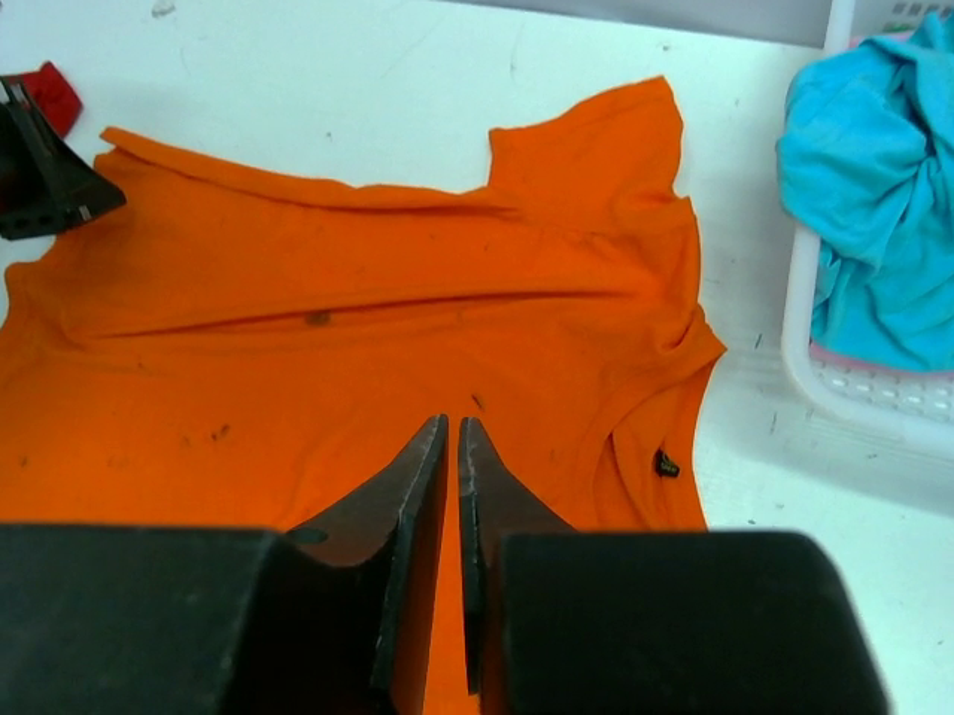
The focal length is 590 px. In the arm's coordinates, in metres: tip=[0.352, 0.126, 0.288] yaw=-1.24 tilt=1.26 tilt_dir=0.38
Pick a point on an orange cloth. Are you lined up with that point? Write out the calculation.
Orange cloth: at (233, 346)
Where the gripper would land if lowered straight down: (522, 532)
Error right in the picture ≈ -0.227 m
Error up in the picture ≈ 0.142 m
Picture right, in the arm's axes = (cos(yaw), sin(yaw)) = (cos(-1.24), sin(-1.24)) = (0.325, -0.946)
Picture up, in the arm's axes = (-sin(yaw), cos(yaw)) = (0.946, 0.325)
Move = error right × picture right + error up × picture up = -0.227 × (0.325, -0.946) + 0.142 × (0.946, 0.325) = (0.061, 0.261) m
New position = tip + move = (0.352, 0.126) + (0.061, 0.261) = (0.413, 0.387) m
Distance to move = √(0.061² + 0.261²) = 0.268 m
Lined up (within 0.02 m)? 0.268 ≥ 0.02, so no
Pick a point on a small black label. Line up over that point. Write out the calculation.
Small black label: at (667, 468)
Where the gripper would land if lowered straight down: (522, 532)
Error right in the picture ≈ 0.097 m
Error up in the picture ≈ 0.039 m
Picture right, in the arm's axes = (cos(yaw), sin(yaw)) = (cos(-1.24), sin(-1.24)) = (0.325, -0.946)
Picture up, in the arm's axes = (-sin(yaw), cos(yaw)) = (0.946, 0.325)
Move = error right × picture right + error up × picture up = 0.097 × (0.325, -0.946) + 0.039 × (0.946, 0.325) = (0.068, -0.079) m
New position = tip + move = (0.352, 0.126) + (0.068, -0.079) = (0.420, 0.047) m
Distance to move = √(0.068² + (-0.079)²) = 0.104 m
Already lined up (within 0.02 m)? 0.104 ≥ 0.02, so no
